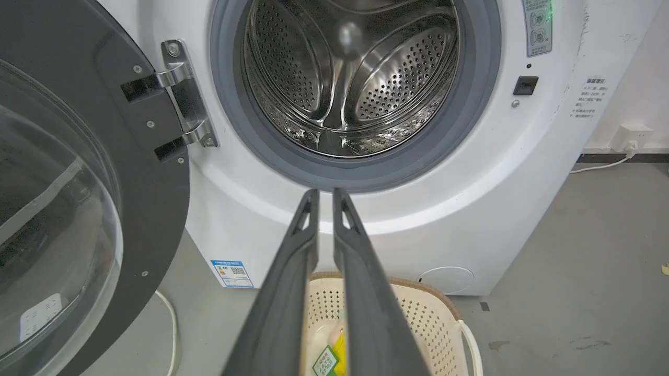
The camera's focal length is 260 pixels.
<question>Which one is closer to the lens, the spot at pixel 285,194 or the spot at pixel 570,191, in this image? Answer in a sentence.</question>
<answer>The nearer to the camera, of the spot at pixel 285,194 and the spot at pixel 570,191, is the spot at pixel 285,194.</answer>
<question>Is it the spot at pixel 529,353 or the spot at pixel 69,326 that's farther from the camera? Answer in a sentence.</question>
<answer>Between the spot at pixel 529,353 and the spot at pixel 69,326, the greater distance from the camera belongs to the spot at pixel 529,353.</answer>
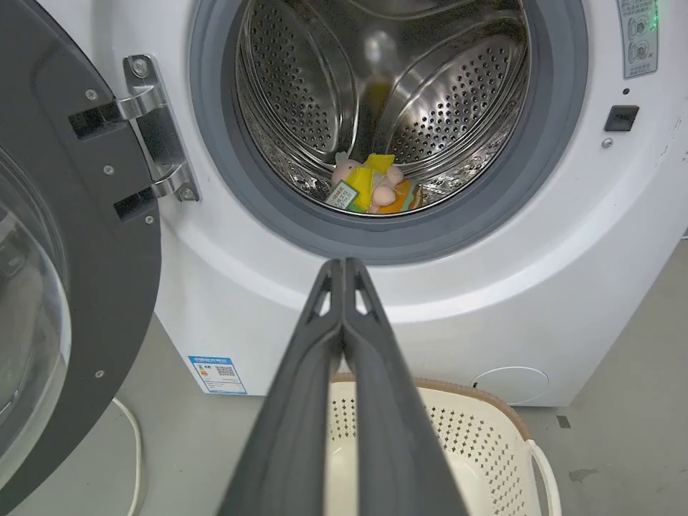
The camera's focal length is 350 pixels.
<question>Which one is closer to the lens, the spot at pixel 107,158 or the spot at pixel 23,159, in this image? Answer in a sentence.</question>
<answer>The nearer to the camera, of the spot at pixel 107,158 and the spot at pixel 23,159, is the spot at pixel 23,159.</answer>
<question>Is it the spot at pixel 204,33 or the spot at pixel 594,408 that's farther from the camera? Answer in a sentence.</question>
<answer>Between the spot at pixel 204,33 and the spot at pixel 594,408, the greater distance from the camera belongs to the spot at pixel 594,408.</answer>
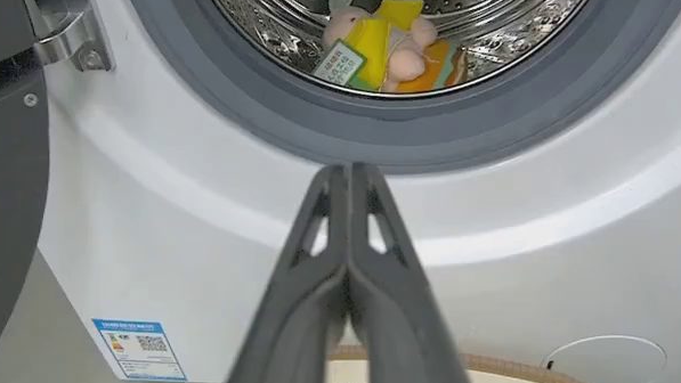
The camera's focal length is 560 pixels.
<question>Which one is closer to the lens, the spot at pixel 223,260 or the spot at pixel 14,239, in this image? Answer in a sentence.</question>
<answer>The nearer to the camera, of the spot at pixel 223,260 and the spot at pixel 14,239, is the spot at pixel 14,239.</answer>
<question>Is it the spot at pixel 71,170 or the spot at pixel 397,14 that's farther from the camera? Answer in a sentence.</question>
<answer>Between the spot at pixel 71,170 and the spot at pixel 397,14, the greater distance from the camera belongs to the spot at pixel 397,14.</answer>
